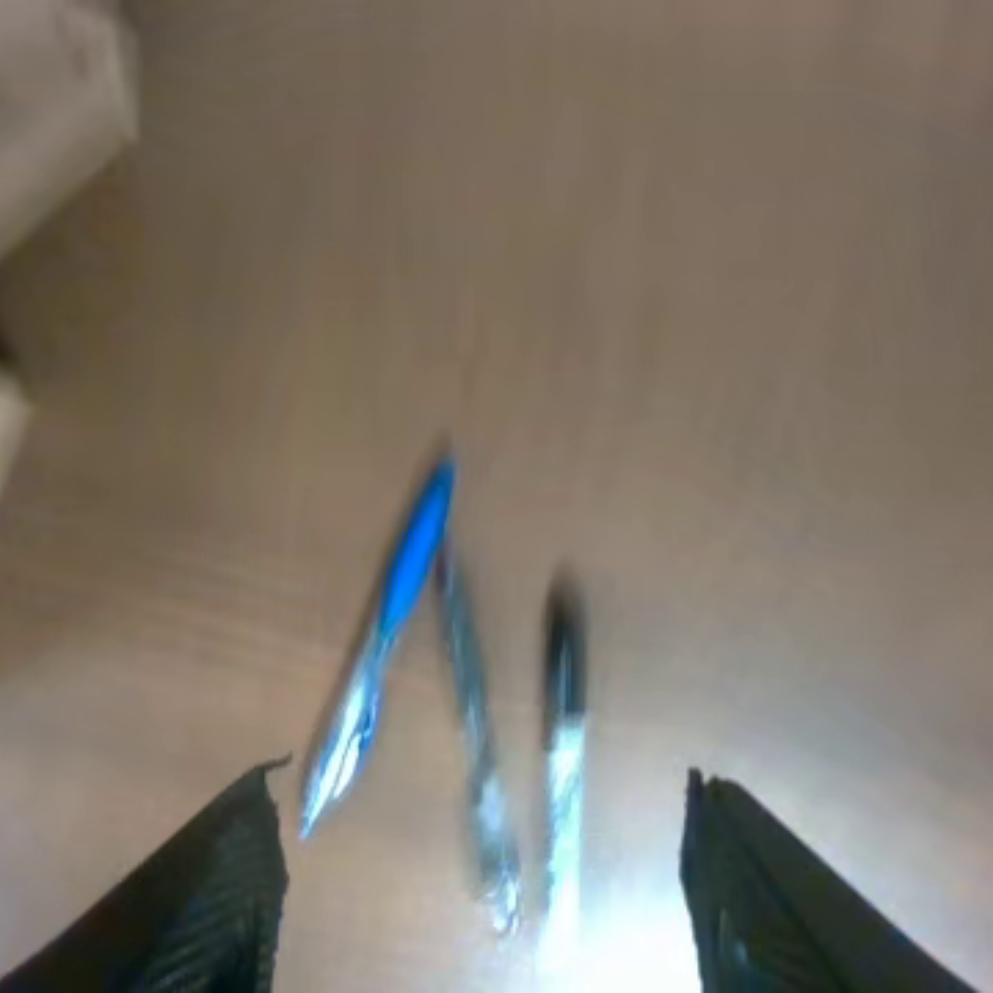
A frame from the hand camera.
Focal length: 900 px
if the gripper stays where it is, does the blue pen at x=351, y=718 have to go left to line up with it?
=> nope
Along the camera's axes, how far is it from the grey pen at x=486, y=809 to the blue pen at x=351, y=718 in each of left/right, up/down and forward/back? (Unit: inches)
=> left: 2.0 in; up: 1.4 in; back: 0.1 in
